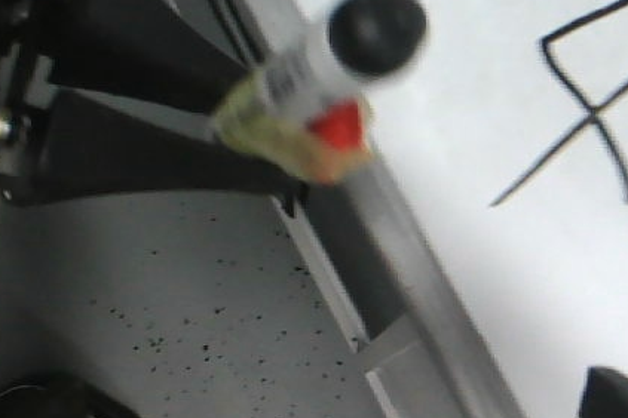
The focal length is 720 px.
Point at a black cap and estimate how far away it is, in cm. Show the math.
Pixel: (379, 25)
Edge pixels: (328, 33), (423, 33)
Size in the image = 423 − 328 = 95 px
Physical size ≈ 1.5 cm
Distance = focal length × physical size / size in the image = 720 × 1.5 / 95 = 11.4 cm
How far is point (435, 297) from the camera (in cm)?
26.3
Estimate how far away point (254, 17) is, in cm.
29.0
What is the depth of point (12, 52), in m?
0.154
